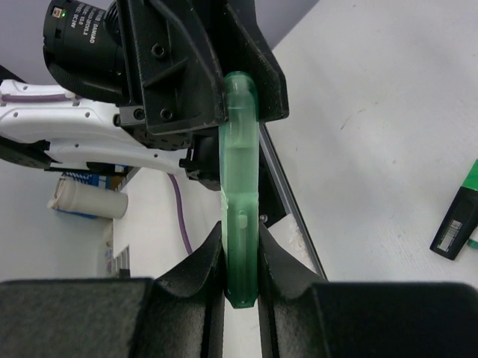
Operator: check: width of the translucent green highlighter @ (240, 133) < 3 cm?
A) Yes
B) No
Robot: A)
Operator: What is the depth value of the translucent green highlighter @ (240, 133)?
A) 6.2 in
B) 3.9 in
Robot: B)
